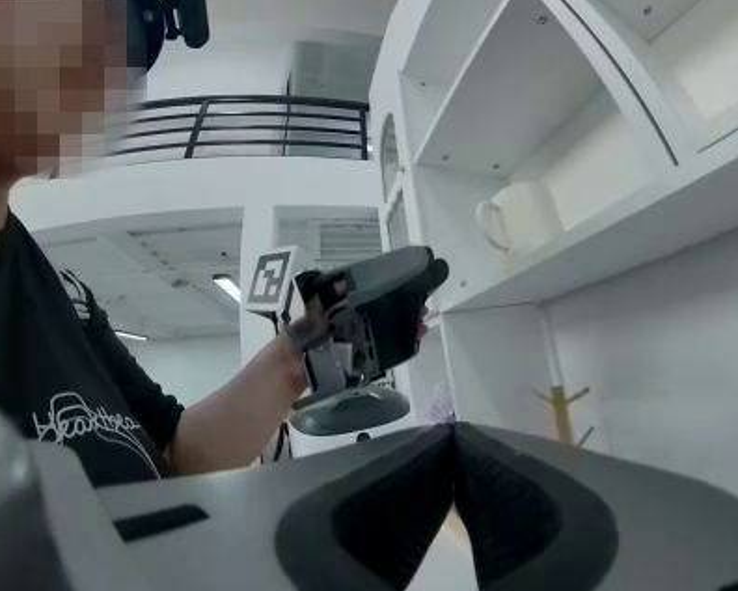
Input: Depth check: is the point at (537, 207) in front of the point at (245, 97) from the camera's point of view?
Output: Yes
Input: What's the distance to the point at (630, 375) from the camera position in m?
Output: 0.310
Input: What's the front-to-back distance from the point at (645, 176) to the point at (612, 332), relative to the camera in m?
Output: 0.090
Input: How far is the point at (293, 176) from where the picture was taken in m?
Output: 2.128
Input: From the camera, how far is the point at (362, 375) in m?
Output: 0.275
